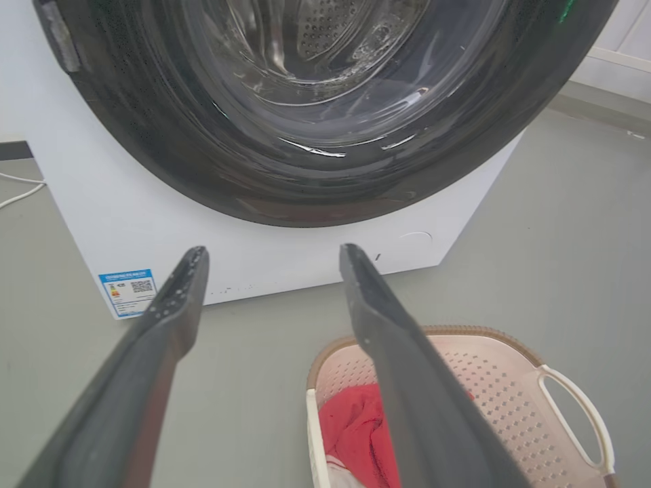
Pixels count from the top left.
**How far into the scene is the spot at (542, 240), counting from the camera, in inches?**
33.8 inches

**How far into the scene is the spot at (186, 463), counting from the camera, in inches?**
16.7 inches

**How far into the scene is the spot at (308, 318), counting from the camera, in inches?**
24.0 inches

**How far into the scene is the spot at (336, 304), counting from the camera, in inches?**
25.2 inches

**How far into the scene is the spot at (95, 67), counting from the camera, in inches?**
8.9 inches

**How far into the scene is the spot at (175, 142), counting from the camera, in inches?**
11.6 inches

